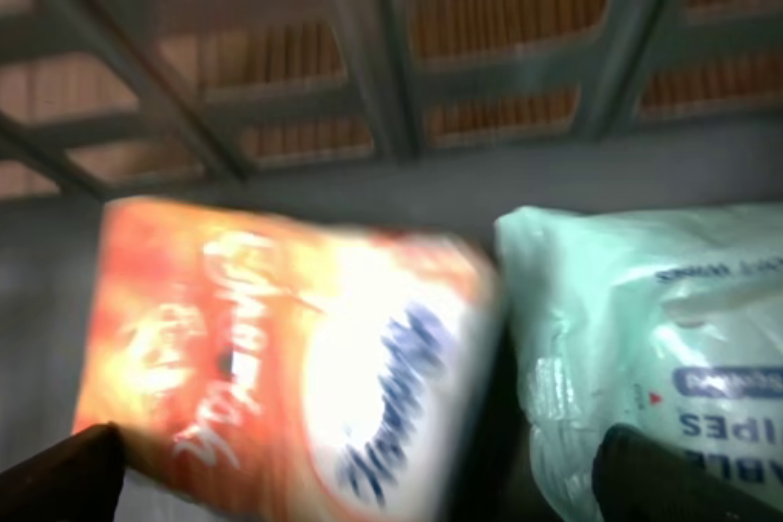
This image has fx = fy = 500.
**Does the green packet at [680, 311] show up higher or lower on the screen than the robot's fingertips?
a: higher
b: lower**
a

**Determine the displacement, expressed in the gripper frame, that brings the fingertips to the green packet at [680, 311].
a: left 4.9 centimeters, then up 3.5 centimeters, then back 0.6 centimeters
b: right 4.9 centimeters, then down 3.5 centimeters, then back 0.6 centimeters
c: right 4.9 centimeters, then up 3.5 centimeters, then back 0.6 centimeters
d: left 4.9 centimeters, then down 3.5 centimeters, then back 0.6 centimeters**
c

